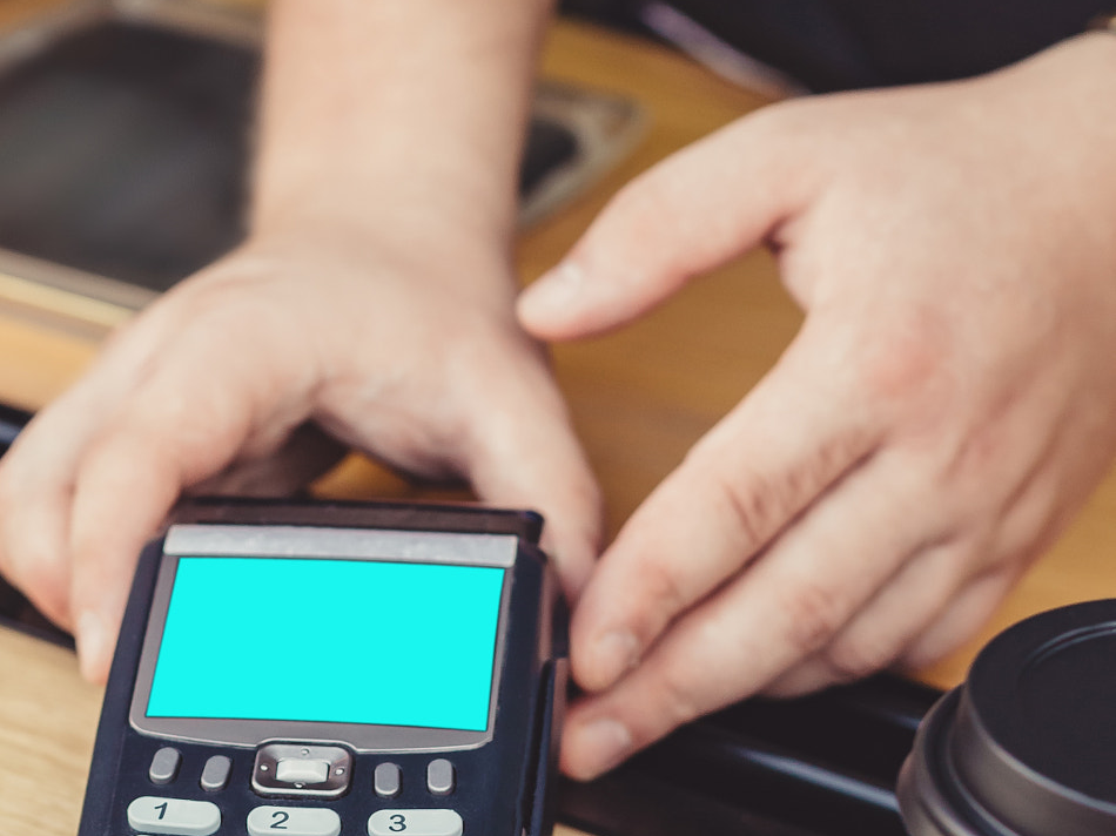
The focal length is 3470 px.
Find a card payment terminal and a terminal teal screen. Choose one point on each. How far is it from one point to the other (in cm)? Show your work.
Card payment terminal: pixel (321, 809), depth: about 54.2 cm
Terminal teal screen: pixel (330, 644), depth: about 56.9 cm
Difference in the image plane: about 2.4 cm
Depth difference = 56.9 - 54.2 = 2.7 cm
Distance = sqrt(difference in the image plane^2 + depth difference^2) = sqrt(2.4^2 + 2.7^2) = 3.6 cm
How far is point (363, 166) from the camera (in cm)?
69.4
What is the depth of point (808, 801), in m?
0.610
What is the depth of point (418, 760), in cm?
54.9
